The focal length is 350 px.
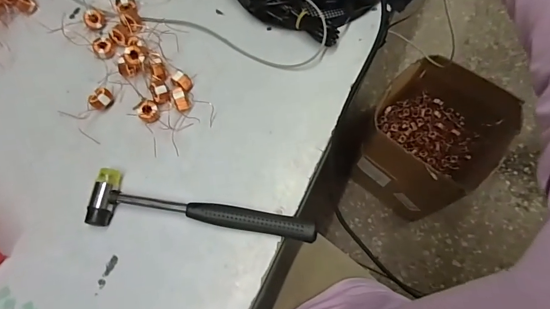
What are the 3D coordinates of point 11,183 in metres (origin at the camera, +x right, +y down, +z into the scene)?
(-0.302, 0.033, 0.386)

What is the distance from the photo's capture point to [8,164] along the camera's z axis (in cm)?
39.4

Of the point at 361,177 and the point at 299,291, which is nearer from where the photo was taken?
the point at 299,291

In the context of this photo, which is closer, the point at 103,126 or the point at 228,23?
the point at 103,126

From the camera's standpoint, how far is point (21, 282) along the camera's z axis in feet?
1.137

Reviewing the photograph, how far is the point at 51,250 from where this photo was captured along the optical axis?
355mm

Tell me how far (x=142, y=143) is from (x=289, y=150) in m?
0.168

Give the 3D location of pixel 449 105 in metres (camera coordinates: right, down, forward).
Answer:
(0.510, -0.143, 1.054)

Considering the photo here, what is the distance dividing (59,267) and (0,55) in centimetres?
28.5

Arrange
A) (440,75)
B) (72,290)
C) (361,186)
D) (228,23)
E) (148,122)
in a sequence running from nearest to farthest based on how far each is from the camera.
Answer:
(72,290) < (148,122) < (228,23) < (440,75) < (361,186)

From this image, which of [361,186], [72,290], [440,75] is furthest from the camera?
[361,186]

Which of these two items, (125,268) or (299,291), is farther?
(299,291)

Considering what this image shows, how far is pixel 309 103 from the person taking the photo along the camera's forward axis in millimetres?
407

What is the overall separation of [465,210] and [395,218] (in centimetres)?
20.3

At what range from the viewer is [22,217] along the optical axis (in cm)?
37.2

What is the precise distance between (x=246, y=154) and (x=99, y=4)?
0.278 m

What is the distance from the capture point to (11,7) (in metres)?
0.444

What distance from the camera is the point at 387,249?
1.044 metres

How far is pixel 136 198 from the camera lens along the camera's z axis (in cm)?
37.4

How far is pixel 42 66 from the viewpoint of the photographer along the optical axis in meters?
0.427

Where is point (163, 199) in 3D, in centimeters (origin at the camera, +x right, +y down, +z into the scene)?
(-12.2, 4.9, 37.6)

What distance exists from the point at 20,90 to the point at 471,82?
1025 millimetres

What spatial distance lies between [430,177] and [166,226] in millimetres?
647
